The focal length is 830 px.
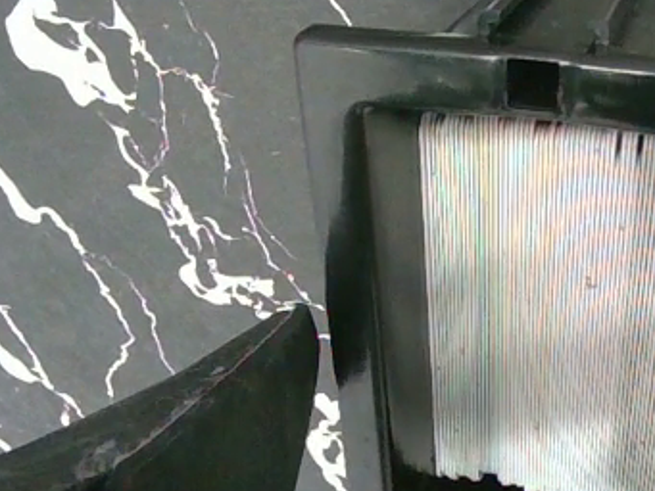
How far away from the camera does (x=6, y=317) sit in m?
0.31

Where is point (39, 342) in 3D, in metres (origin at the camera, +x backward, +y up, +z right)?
(-0.314, -0.033, -0.096)

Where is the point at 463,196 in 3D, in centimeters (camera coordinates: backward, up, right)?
(-12.6, 0.7, 2.1)

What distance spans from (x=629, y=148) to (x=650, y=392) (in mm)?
44

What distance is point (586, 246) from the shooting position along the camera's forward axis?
4.80 inches

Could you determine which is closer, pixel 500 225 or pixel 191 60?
pixel 500 225

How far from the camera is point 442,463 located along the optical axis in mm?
157

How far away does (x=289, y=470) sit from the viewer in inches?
5.47

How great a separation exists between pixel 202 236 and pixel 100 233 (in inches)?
1.43

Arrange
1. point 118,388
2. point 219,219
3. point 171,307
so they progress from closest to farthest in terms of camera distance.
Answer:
point 219,219 → point 171,307 → point 118,388

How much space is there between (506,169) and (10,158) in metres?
0.19

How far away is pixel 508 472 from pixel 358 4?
11.1 centimetres

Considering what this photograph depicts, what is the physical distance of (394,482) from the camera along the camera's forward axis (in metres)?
0.15

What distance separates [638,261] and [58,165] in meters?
0.19

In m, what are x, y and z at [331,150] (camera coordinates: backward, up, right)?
(-0.122, 0.014, 0.001)

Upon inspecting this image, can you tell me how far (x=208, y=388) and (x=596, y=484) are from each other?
0.250 ft

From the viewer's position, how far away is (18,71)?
25.3cm

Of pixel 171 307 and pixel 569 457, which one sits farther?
pixel 171 307

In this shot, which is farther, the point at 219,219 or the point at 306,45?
the point at 219,219

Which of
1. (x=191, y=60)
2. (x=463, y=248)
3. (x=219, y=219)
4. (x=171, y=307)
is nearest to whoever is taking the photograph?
(x=463, y=248)

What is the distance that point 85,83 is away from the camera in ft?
0.80

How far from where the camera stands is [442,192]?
128 millimetres

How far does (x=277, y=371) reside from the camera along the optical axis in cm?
13.1
